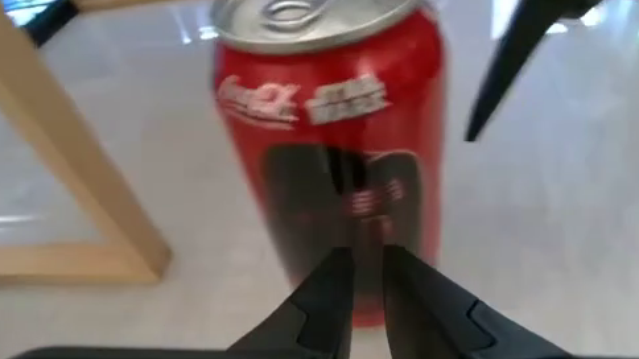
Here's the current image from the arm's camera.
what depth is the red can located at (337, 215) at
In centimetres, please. The distance from the camera to the red can located at (337, 215) is 11 cm.
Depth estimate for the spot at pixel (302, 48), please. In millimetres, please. The distance between the lens and the spot at pixel (302, 48) is 92 mm.
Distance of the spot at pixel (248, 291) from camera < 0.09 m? no
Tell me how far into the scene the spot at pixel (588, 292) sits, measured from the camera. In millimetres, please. The spot at pixel (588, 292) has a depth from the camera of 167 mm.
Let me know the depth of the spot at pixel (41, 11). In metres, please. The spot at pixel (41, 11) lies at roughly 0.48 m from the camera.
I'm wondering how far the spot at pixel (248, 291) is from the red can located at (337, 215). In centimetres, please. A straight line from the red can located at (337, 215) to the spot at pixel (248, 291) would be 10 cm long.
